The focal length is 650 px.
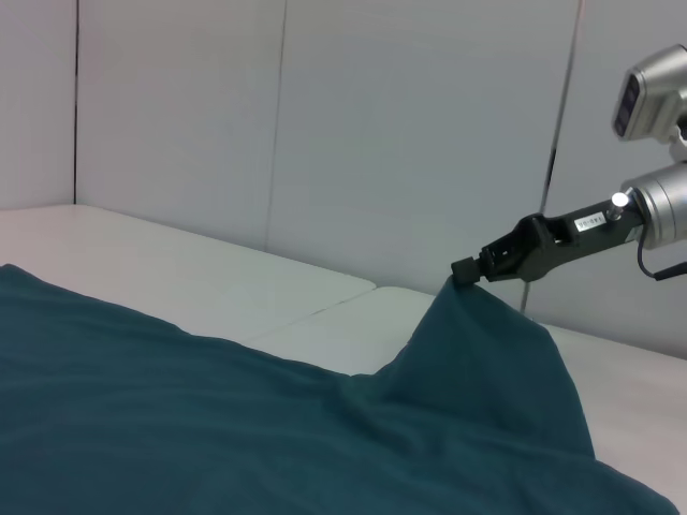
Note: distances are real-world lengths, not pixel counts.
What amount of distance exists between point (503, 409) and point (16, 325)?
1.365 ft

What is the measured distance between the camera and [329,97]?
2.908 feet

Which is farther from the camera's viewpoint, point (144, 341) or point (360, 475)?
point (144, 341)

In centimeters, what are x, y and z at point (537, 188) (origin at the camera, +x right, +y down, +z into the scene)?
(23.9, -8.8, 78.2)

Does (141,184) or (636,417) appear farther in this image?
(141,184)

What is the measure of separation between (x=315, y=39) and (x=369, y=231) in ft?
0.879

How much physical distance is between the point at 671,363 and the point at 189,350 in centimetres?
50.0

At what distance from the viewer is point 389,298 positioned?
807 mm

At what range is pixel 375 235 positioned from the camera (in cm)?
88.9

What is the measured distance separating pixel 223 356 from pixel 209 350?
0.018 m

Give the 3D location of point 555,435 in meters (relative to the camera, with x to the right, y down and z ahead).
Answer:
(0.157, 0.124, 0.472)

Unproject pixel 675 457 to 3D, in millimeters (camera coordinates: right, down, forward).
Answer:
(252, 146, 489)

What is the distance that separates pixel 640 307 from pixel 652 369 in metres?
0.099

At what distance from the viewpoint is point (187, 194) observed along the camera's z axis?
1026 mm

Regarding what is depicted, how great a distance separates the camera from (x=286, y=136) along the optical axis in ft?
3.041

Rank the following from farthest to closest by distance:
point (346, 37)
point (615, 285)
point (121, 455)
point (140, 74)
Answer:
point (140, 74)
point (346, 37)
point (615, 285)
point (121, 455)

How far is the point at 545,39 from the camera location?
750 millimetres

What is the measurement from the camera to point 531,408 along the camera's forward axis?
1.576ft

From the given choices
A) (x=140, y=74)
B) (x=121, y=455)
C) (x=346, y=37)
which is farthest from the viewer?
(x=140, y=74)

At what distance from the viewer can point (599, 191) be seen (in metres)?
0.751

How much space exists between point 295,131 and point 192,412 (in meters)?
0.543

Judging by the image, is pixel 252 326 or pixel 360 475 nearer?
pixel 360 475

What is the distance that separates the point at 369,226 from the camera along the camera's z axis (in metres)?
0.891
